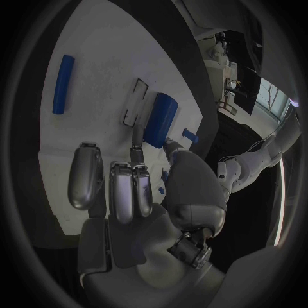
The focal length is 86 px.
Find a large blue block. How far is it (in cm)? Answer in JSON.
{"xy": [160, 119], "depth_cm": 11.9}
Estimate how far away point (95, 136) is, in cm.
10.6
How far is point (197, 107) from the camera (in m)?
0.23
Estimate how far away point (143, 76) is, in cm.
10.8
